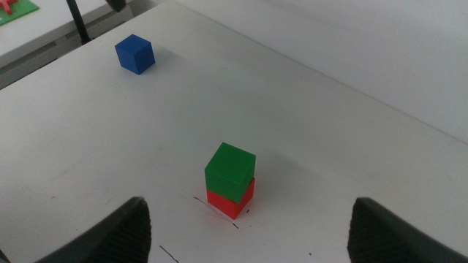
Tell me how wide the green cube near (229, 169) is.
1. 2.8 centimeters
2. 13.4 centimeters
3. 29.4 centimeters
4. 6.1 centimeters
4.
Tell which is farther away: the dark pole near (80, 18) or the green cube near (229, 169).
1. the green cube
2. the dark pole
2.
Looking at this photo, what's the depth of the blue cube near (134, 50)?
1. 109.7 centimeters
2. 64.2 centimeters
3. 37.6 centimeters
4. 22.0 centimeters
2.
